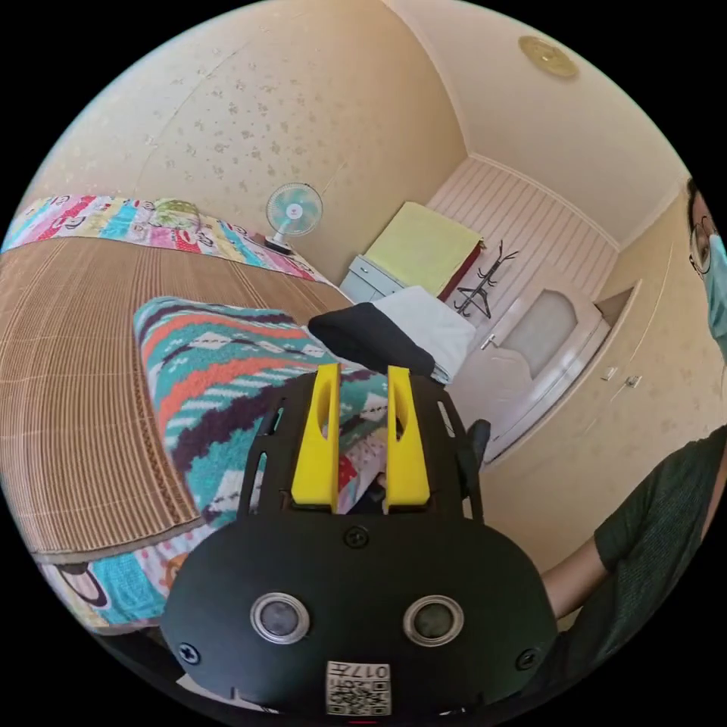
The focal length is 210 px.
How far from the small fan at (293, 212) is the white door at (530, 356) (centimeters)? Around 273 cm.
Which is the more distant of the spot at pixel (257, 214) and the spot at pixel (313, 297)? The farther one is the spot at pixel (257, 214).
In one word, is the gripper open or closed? Open
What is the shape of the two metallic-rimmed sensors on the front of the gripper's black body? Round
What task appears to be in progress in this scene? Handling or folding fabric items
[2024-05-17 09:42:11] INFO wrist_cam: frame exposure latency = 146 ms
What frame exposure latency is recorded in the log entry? 146 ms
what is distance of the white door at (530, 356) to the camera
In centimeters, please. Estimated at 206 cm.
